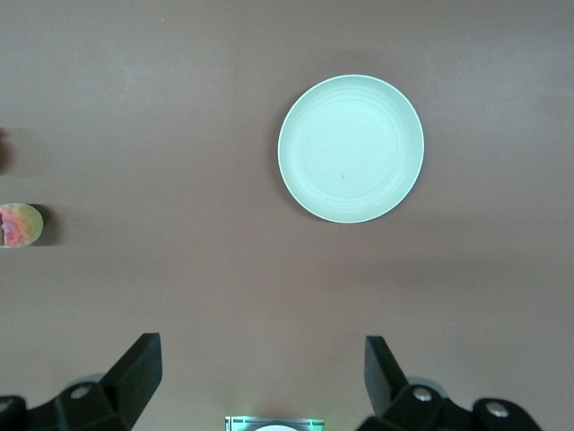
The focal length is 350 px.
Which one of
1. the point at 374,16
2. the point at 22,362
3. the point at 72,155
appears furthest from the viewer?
the point at 22,362

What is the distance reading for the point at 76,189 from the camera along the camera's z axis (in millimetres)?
569

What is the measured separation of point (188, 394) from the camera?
2.137 ft

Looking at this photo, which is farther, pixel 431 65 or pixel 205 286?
pixel 205 286

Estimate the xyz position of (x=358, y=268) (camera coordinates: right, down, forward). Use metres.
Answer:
(0.118, 0.089, 0.594)

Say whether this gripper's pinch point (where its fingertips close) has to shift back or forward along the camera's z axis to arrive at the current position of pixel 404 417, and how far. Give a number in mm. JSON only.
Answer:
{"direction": "back", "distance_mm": 69}

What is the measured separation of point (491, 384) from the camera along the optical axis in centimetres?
64.1

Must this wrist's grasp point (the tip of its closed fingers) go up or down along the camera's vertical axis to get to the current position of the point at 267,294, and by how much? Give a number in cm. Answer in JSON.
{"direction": "down", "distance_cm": 7.6}

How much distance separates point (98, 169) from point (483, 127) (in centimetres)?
62.1

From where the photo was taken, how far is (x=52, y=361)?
2.093 feet

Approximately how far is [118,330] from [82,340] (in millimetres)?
71

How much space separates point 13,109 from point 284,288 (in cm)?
52.1

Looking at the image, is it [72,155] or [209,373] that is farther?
[209,373]

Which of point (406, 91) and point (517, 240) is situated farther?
point (517, 240)

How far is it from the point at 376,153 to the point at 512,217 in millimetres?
256

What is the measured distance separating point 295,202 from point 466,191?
0.920 feet

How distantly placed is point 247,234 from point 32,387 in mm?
510

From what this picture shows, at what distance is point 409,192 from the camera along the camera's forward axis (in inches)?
22.22

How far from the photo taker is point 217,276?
0.600 meters

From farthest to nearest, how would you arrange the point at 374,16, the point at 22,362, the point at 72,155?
the point at 22,362, the point at 72,155, the point at 374,16

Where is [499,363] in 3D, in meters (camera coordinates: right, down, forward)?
(0.385, 0.268, 0.631)

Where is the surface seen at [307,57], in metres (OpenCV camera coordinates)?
(0.027, -0.241, 0.522)

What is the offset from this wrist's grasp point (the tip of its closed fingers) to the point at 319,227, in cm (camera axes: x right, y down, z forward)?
(6.1, -4.2, 41.6)

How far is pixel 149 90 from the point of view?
534mm

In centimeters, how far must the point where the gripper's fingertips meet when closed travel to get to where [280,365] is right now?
51.9

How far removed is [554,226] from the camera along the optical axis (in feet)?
1.886

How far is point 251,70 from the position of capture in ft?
1.731
